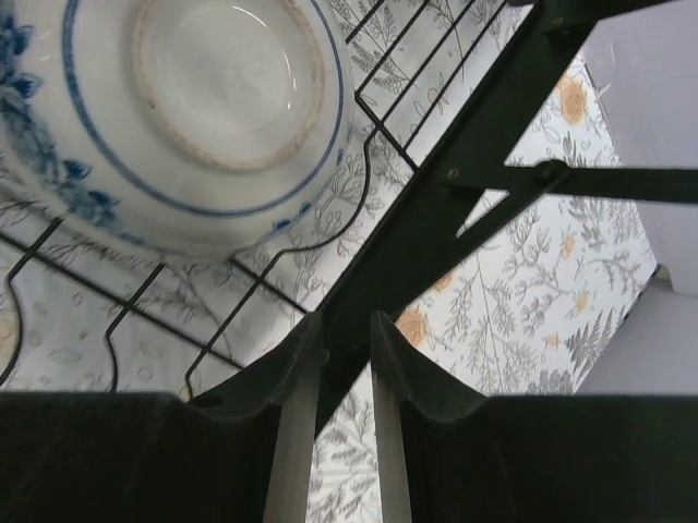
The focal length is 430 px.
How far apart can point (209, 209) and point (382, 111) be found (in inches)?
5.06

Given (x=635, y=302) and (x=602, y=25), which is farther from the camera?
(x=635, y=302)

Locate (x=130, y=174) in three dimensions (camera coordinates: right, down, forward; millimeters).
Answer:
(-58, -24, 112)

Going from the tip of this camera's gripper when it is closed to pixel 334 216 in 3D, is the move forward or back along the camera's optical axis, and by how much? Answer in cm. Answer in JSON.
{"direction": "forward", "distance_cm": 7.3}

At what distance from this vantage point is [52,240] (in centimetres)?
16.2

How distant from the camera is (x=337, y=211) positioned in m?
0.22

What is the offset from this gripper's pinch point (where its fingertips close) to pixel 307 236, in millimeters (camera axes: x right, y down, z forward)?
(-20, -34, 67)

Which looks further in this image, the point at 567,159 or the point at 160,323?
the point at 567,159

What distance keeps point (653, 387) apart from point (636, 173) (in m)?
0.37

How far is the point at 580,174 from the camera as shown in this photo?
12.9 cm

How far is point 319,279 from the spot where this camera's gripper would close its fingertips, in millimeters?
77

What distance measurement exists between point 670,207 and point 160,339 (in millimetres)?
423

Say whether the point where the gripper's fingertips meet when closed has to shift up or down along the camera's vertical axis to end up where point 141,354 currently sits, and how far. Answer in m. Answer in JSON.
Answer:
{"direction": "down", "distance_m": 0.020}

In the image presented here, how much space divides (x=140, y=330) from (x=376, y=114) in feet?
0.51

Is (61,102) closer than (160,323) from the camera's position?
Yes

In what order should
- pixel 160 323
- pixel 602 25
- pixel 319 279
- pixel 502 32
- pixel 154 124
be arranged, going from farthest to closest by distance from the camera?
1. pixel 602 25
2. pixel 502 32
3. pixel 319 279
4. pixel 160 323
5. pixel 154 124

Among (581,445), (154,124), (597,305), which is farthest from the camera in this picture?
(597,305)

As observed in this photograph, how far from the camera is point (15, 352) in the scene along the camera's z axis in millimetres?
163

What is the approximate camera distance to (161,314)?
0.19 meters

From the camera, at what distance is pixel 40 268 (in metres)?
0.16

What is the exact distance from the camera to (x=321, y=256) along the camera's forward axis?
0.22 m

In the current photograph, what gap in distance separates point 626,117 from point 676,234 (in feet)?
0.46

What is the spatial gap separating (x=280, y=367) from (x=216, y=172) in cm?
6.2

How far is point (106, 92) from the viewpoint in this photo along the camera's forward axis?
10.2 cm

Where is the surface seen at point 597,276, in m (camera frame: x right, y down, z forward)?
(0.211, 0.008, 0.361)

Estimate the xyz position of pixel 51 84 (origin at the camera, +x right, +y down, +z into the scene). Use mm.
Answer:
(-70, -43, 99)

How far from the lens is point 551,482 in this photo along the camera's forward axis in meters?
0.03
